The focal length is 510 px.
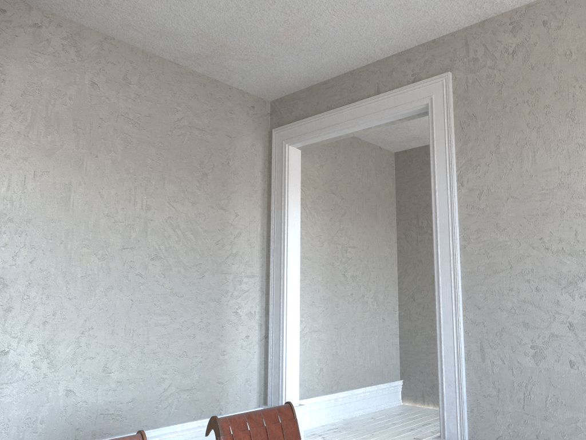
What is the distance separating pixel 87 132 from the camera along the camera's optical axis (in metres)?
3.76

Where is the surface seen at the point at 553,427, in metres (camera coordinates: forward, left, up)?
(3.09, -1.45, -1.27)

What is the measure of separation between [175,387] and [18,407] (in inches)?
45.5

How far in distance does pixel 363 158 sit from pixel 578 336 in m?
3.78

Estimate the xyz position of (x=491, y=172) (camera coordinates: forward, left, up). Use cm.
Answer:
(356, -124, 33)

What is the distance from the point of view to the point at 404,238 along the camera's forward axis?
22.0ft

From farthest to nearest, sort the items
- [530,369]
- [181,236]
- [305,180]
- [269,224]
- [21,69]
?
[305,180]
[269,224]
[181,236]
[21,69]
[530,369]

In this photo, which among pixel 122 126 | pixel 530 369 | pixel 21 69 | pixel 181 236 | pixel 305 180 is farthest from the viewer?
pixel 305 180

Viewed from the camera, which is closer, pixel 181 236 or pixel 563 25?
pixel 563 25

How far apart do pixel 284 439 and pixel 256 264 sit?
246cm

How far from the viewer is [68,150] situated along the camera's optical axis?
364 centimetres

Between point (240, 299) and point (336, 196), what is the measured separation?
186 centimetres

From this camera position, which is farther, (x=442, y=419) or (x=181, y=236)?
(x=181, y=236)

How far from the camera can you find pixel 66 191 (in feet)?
11.8

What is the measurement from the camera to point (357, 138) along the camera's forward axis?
6.37 metres

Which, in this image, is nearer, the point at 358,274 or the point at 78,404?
the point at 78,404

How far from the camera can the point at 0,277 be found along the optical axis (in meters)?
3.23

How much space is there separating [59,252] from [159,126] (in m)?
1.32

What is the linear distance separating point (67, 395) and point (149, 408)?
2.14 feet

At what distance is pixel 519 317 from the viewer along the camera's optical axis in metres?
3.31

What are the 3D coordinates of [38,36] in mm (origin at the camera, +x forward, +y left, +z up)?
(3570, 1946, 1292)

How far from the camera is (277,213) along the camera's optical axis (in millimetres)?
4924

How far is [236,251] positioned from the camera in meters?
4.70
